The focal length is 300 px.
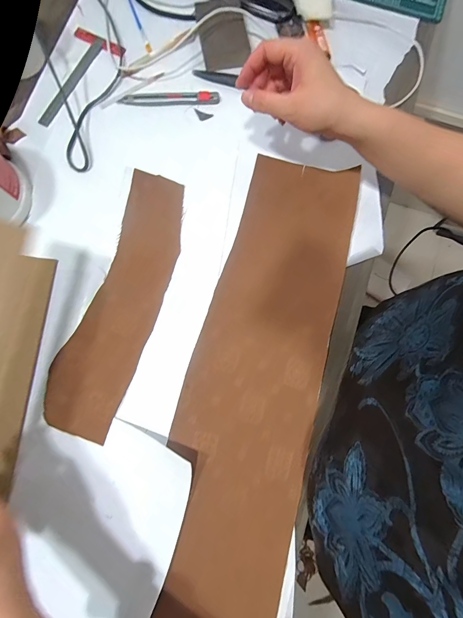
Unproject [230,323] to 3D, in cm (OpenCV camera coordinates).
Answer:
(-0.1, 2.0, 38.8)

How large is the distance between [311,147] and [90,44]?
0.392 meters

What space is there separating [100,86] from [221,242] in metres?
0.321

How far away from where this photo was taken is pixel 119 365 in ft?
1.258

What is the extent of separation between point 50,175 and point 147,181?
0.484 feet

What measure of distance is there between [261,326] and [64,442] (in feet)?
0.923

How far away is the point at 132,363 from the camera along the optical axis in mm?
387

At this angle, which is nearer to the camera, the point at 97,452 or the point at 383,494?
the point at 383,494

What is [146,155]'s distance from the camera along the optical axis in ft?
1.401

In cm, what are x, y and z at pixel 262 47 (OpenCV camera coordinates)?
(3.3, -27.3, 30.9)

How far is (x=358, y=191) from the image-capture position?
0.411 m

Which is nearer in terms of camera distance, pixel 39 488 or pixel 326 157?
pixel 39 488

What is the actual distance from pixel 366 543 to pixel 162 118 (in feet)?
1.793

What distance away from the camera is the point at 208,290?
39.5cm

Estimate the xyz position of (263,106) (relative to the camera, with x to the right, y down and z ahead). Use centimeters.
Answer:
(3.5, -22.2, 32.5)

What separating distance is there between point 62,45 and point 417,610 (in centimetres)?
75.2

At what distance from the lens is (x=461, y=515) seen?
151 millimetres

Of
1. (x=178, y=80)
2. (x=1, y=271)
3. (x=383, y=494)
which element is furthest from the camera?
(x=178, y=80)

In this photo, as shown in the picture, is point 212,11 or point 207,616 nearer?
point 207,616

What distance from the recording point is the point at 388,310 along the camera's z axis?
0.268 meters

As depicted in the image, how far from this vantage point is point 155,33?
1.563 feet

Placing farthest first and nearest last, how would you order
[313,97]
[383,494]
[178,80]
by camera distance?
[178,80], [313,97], [383,494]

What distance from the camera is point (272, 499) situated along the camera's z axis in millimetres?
354
